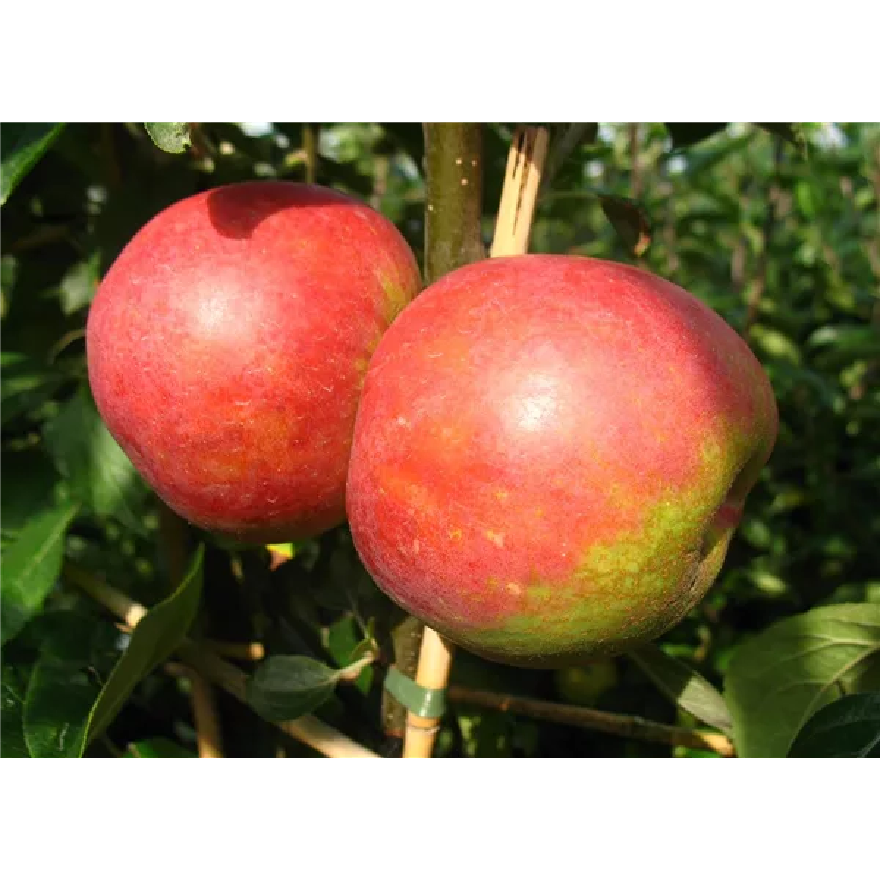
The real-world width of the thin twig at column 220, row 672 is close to 0.006 metres.
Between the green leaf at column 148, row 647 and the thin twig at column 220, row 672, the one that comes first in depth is the green leaf.
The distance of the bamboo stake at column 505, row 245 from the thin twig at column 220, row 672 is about 0.129 metres.
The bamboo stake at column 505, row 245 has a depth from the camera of 0.290 metres.
